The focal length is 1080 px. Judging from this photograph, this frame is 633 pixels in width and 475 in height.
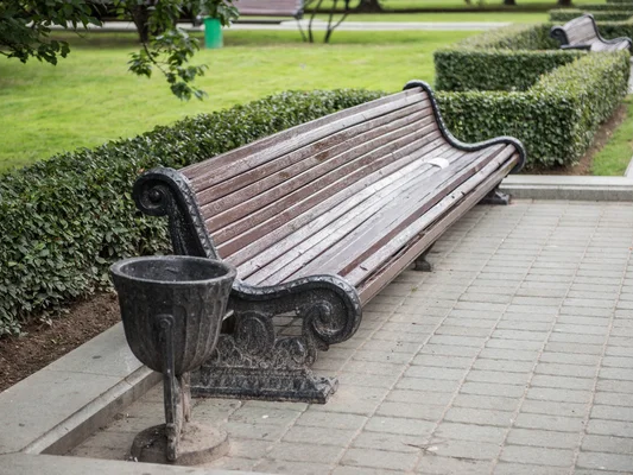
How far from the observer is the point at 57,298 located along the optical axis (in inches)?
248

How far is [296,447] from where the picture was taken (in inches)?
191

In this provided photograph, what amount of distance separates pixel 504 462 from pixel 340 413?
0.91 metres

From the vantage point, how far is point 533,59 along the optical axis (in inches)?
602

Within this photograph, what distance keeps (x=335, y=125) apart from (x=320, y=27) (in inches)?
932

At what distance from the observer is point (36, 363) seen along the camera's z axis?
18.8 feet

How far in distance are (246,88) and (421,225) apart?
11.0 meters

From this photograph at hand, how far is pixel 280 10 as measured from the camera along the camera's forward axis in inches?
1229

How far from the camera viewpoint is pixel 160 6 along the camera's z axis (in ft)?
27.8

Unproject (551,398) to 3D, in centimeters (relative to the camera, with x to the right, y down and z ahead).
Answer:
(117, 80, 537)

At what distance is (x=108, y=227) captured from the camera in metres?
6.73

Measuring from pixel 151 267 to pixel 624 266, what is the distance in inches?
167

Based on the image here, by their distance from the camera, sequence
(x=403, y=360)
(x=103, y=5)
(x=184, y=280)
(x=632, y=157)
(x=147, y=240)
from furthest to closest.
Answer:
(x=632, y=157) > (x=103, y=5) > (x=147, y=240) > (x=403, y=360) > (x=184, y=280)

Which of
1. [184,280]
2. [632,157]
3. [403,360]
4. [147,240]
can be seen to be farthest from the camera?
[632,157]

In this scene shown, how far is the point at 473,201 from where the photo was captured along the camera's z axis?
27.5ft

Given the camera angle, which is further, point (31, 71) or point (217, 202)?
point (31, 71)

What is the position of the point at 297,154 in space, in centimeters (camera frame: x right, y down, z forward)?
(-12, -51, 673)

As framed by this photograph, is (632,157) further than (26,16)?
Yes

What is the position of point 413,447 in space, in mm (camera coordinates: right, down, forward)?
(433, 933, 4810)

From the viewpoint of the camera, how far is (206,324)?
4.57 m

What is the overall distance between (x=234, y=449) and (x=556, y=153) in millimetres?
6764

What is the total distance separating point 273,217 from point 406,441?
1.85 m

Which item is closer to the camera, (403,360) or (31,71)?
(403,360)
